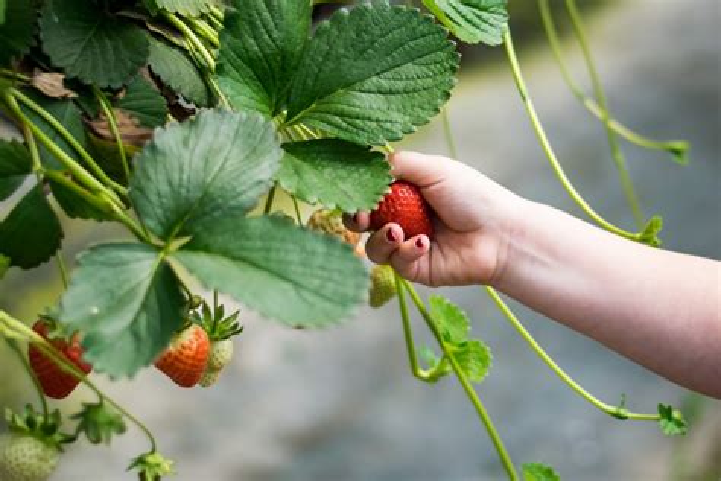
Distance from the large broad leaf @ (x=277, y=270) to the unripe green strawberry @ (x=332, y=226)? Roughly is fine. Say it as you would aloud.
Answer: Two hundred thirty-four millimetres
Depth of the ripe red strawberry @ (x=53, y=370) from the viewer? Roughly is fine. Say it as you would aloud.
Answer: Eight hundred sixty-one millimetres
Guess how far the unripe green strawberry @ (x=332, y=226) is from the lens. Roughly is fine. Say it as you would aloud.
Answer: Nine hundred fifty-four millimetres
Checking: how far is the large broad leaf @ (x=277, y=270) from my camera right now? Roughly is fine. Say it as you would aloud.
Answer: Seven hundred twenty-one millimetres
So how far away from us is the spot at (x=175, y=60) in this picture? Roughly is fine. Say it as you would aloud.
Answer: Eight hundred eighty-two millimetres
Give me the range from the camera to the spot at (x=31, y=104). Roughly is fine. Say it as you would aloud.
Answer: Eight hundred twenty-eight millimetres
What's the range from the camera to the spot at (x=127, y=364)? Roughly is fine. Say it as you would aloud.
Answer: Seven hundred millimetres
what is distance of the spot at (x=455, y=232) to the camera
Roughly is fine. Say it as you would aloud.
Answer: One thousand eighteen millimetres
